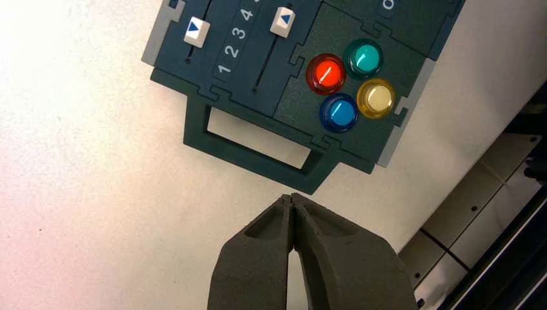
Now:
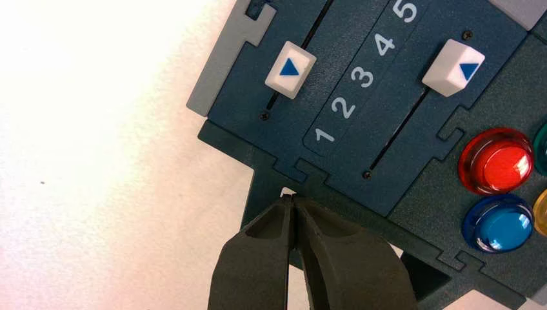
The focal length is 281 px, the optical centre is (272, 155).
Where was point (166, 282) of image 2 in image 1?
[50, 198]
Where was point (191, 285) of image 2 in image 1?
[72, 198]
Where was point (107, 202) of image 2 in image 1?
out of view
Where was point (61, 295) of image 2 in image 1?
out of view
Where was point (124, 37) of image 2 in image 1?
out of view
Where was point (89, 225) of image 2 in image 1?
out of view
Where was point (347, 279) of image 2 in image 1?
on the gripper
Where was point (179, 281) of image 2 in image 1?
[61, 196]
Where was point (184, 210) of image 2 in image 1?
[59, 129]
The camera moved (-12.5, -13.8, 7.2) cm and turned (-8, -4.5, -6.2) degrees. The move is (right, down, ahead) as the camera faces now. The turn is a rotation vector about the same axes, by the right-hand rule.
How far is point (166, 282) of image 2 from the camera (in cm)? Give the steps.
In image 1: (50, 198)
Lens distortion: small
Corrected for the turn = (50, 198) rotated by (8, 4.5, 6.2) degrees = (84, 136)
Shift in y = 136 - 282 = -146 px
Pixels from centre = 136 - 155 = -19 px
Depth = (focal length * move down - pixels from centre * move ahead) / shift = (281 * (-13.8) - (-19) * 7.2) / (-146) = (-3877.8 - (-136.8)) / (-146) = -3741 / (-146) = 25.6 cm
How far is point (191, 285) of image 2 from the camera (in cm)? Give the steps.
In image 1: (72, 198)
Lens distortion: small
Corrected for the turn = (72, 198) rotated by (8, 4.5, 6.2) degrees = (103, 138)
Shift in y = 138 - 285 = -147 px
Pixels from centre = 138 - 155 = -17 px
Depth = (focal length * move down - pixels from centre * move ahead) / shift = (281 * (-13.8) - (-17) * 7.2) / (-147) = (-3877.8 - (-122.4)) / (-147) = -3755.4 / (-147) = 25.5 cm
